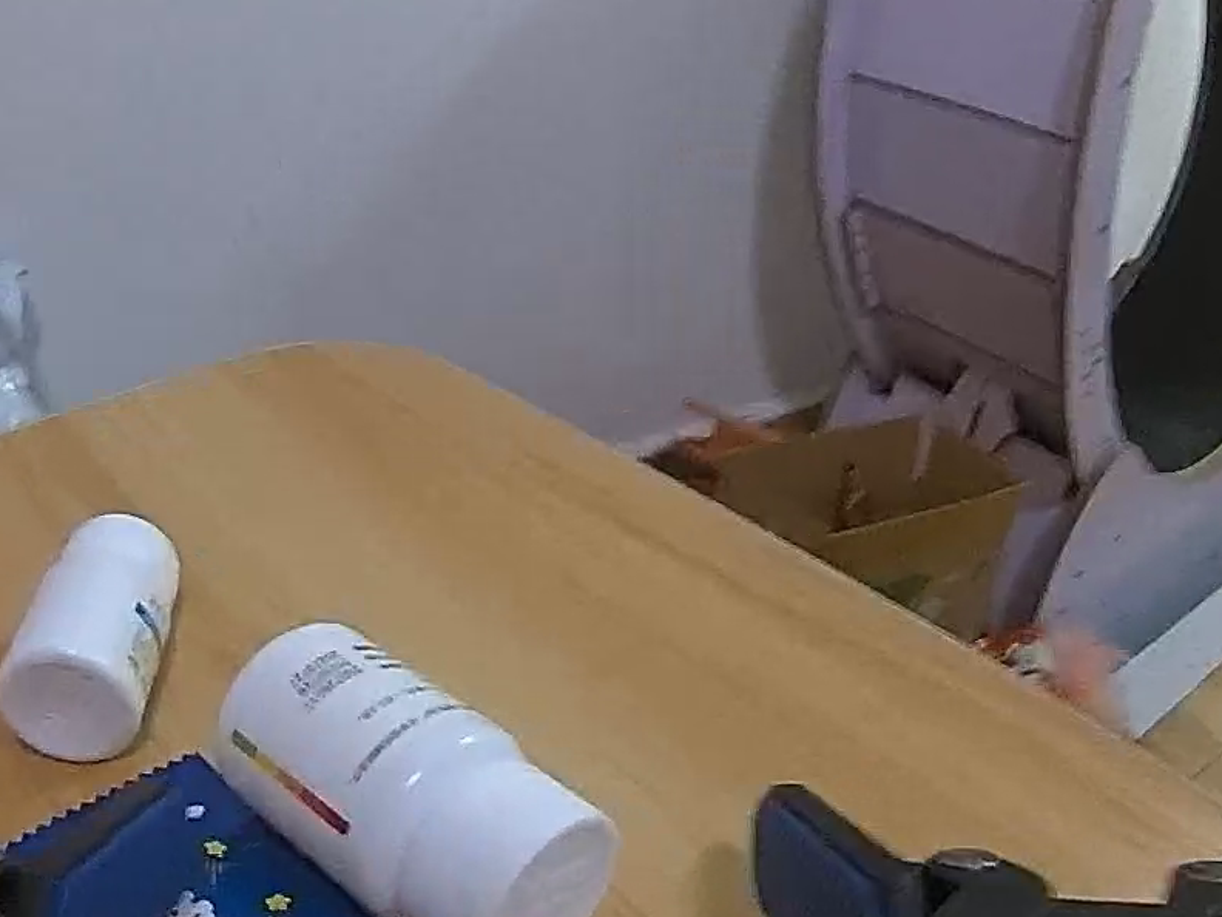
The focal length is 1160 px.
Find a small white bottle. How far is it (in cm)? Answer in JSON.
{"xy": [417, 806], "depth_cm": 15.2}
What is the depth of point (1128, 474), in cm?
91.5
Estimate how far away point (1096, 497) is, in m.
0.90
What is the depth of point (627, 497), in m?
0.27
